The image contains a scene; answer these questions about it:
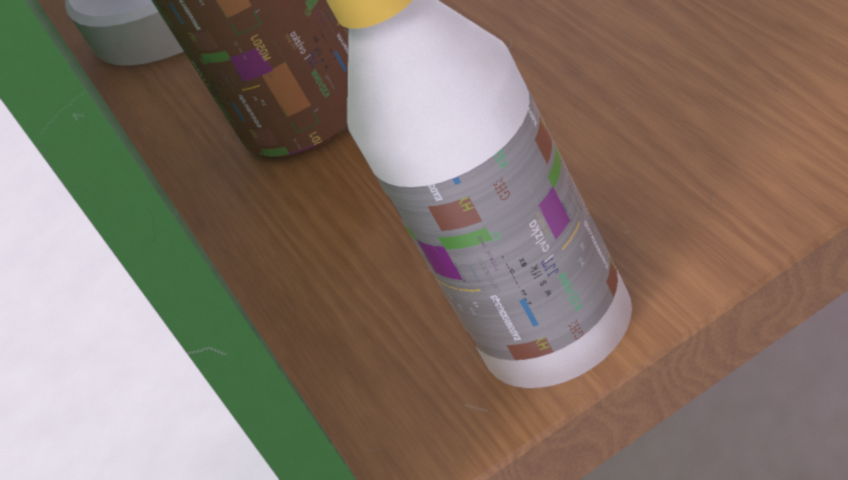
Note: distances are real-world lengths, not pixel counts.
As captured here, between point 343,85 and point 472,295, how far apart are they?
0.217 meters

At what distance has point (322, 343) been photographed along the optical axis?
2.270ft

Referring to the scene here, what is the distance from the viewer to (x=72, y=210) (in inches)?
82.65

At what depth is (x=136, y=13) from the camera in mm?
909

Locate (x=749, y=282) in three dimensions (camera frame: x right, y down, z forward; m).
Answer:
(0.116, 0.015, 0.614)

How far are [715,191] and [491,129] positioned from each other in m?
0.138

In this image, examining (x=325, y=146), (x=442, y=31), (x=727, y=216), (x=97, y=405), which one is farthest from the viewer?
(x=97, y=405)

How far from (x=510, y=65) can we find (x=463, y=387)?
0.135m

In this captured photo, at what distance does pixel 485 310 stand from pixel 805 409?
833mm

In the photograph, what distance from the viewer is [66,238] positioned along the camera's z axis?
2.057m

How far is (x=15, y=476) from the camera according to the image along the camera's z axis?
5.752 ft

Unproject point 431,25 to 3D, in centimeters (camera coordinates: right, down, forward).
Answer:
(0.2, -6.8, 54.6)

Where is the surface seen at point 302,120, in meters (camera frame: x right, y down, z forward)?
(-0.055, -0.054, 0.783)

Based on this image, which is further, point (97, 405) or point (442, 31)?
point (97, 405)

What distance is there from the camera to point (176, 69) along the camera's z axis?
0.917 metres

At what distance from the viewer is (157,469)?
5.462ft

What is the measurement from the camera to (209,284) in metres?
0.508

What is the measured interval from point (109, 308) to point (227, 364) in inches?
55.65

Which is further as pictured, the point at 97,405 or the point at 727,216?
the point at 97,405

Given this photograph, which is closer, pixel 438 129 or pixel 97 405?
pixel 438 129

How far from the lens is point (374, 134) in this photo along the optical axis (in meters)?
0.557

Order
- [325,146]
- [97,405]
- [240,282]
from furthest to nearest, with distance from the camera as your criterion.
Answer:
1. [97,405]
2. [325,146]
3. [240,282]

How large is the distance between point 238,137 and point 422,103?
0.285 meters
